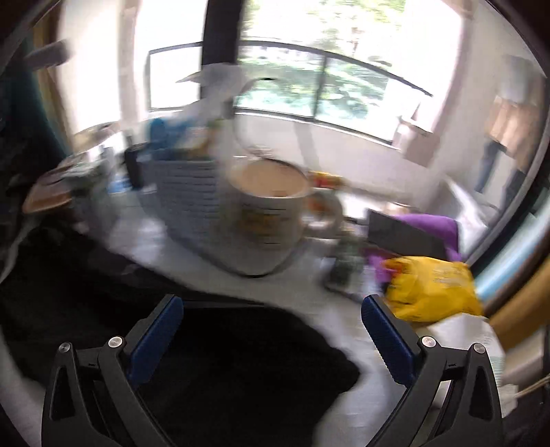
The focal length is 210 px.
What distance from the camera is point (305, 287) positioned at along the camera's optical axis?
0.741 feet

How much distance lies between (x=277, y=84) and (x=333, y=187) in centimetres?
167.4

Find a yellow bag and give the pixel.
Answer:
(433, 288)

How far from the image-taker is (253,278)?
0.749ft

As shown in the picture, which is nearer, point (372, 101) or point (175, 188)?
point (175, 188)

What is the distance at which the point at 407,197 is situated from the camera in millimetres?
1769

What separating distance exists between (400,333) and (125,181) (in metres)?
0.38

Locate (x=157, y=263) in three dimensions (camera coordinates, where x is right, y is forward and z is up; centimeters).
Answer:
(-13.9, 22.6, -3.5)

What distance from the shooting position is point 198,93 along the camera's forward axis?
0.22m

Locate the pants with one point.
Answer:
(233, 364)

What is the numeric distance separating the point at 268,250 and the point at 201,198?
0.325ft

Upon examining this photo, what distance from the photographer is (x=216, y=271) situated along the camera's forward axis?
22.9cm

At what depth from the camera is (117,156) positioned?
0.815 feet

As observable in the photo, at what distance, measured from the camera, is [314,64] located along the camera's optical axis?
123.6 cm

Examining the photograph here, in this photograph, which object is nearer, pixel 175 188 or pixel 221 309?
pixel 221 309

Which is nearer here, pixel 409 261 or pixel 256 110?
pixel 409 261

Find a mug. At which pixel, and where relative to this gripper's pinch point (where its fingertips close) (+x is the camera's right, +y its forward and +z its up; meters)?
(267, 220), offset (-0.006, 0.094, 0.052)

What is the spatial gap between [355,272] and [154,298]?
21.6cm

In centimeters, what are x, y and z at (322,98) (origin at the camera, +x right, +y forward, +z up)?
(40.9, 144.3, 111.8)

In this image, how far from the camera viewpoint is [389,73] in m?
1.15
